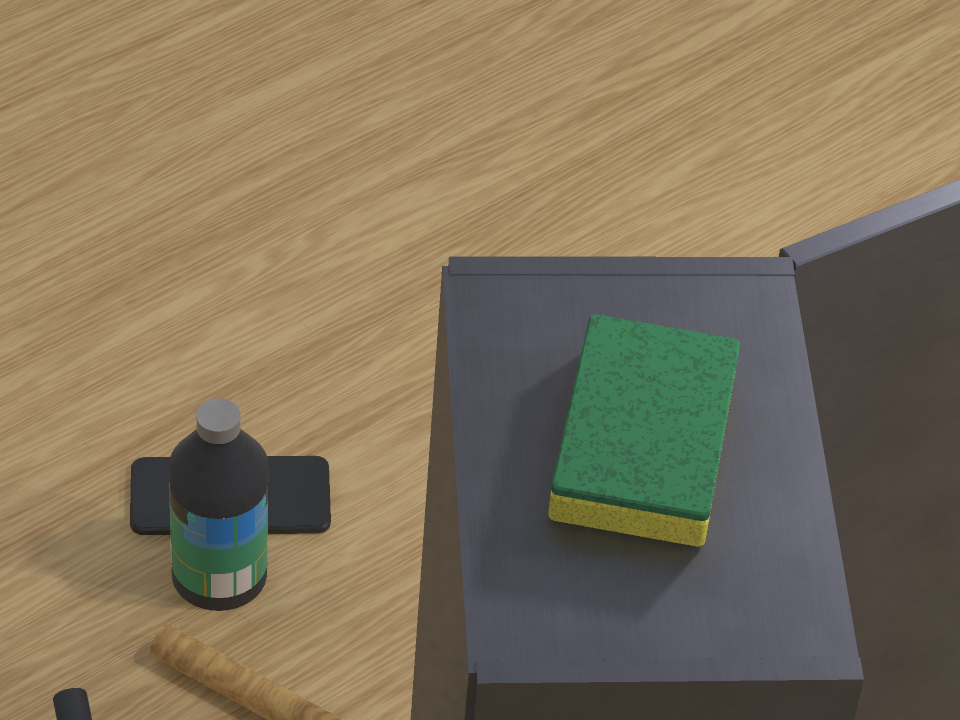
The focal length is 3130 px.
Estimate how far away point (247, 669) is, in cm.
215.8
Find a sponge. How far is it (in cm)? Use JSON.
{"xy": [644, 430], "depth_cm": 142.3}
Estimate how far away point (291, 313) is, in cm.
242.0
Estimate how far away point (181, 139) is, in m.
2.544
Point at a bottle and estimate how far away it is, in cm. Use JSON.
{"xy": [218, 511], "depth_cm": 214.0}
